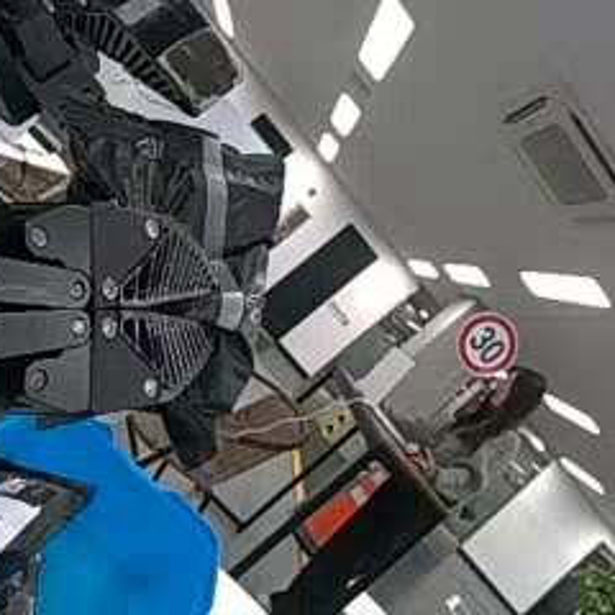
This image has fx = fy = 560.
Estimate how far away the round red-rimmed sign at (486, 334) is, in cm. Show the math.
True size ≈ 44.7 cm
Edges: (486, 313), (486, 375)
Size in the image = 375 − 313 = 62 px
Distance = focal length × true size ÷ size in the image = 560 × 44.7 ÷ 62 = 403.7 cm
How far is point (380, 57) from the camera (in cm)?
433.6
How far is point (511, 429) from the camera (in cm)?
244.0
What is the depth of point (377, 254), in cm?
757.4
